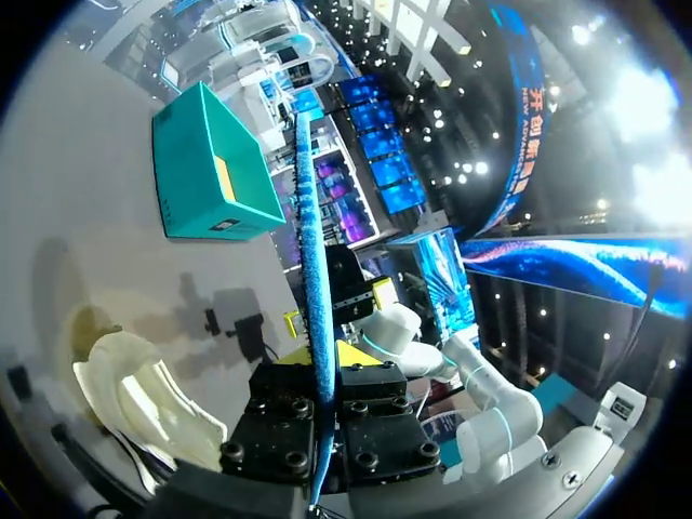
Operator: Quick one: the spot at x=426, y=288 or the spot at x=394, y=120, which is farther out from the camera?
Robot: spot at x=394, y=120
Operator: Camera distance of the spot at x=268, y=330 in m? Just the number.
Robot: 0.59
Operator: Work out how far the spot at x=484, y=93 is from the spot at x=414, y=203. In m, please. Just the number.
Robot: 3.91
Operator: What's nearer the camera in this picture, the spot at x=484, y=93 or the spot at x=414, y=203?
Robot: spot at x=484, y=93
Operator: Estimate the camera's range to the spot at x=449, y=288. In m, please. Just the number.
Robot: 2.38
